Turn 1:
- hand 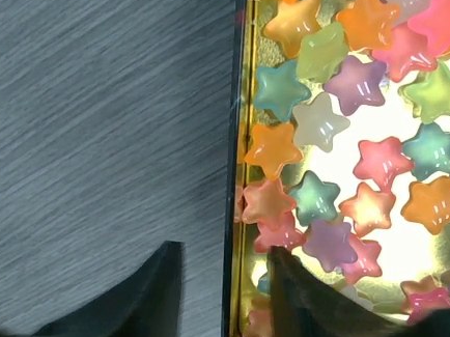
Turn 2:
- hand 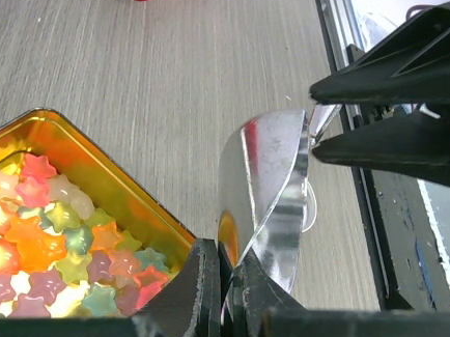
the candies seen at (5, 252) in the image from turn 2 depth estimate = 22.7 cm
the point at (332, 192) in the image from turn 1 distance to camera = 15.2 cm
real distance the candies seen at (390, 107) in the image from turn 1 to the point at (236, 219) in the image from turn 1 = 6.7 cm
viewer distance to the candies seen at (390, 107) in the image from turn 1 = 14.3 cm
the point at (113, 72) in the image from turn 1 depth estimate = 16.7 cm
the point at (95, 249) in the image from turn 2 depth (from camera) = 25.5 cm
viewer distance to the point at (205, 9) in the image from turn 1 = 15.7 cm
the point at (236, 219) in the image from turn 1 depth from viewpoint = 14.8 cm
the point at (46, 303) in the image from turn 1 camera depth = 19.3 cm
